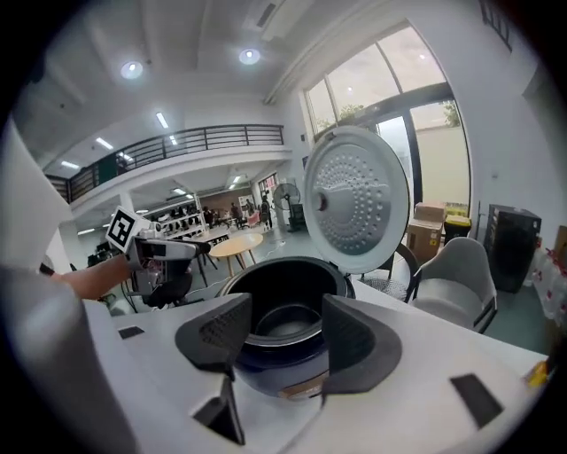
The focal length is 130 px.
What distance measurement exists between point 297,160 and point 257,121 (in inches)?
90.71

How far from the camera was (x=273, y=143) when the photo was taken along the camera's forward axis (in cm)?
498.6

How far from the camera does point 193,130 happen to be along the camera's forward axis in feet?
11.466

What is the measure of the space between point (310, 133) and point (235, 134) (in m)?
2.741

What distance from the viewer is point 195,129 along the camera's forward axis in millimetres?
3506

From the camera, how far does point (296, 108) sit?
3954mm

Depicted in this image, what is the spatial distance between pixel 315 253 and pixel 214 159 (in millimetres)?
4241

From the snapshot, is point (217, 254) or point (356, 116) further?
point (356, 116)

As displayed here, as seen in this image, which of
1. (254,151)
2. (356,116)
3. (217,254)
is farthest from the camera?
(254,151)

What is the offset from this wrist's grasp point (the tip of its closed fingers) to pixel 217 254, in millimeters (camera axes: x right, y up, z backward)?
(-720, -198, -1234)

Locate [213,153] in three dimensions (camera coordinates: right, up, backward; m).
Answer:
(-2.365, 2.501, -3.746)

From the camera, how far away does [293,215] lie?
533.1 cm

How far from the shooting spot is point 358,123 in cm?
268.4

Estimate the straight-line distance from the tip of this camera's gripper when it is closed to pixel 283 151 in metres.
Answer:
5.823

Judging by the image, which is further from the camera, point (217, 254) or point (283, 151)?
point (283, 151)

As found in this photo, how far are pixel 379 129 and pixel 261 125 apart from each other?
4253mm

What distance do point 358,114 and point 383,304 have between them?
13.675 feet

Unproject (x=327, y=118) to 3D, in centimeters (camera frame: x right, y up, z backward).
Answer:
(133.0, 357.9, -347.7)

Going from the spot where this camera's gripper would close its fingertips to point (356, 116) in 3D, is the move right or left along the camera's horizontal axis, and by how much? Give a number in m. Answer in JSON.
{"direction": "right", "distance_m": 1.834}

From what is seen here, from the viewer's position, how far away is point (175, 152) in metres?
3.415

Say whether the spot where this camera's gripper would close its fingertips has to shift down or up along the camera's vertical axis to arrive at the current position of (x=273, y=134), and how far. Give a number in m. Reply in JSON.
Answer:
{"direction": "up", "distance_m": 4.050}

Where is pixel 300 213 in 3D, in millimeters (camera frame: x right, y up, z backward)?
(605, 688, -5334)

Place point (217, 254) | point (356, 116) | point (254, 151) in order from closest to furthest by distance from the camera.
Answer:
point (217, 254) → point (356, 116) → point (254, 151)

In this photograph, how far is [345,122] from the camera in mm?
2978

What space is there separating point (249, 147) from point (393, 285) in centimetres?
526.5

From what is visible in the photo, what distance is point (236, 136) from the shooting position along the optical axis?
13.760 feet
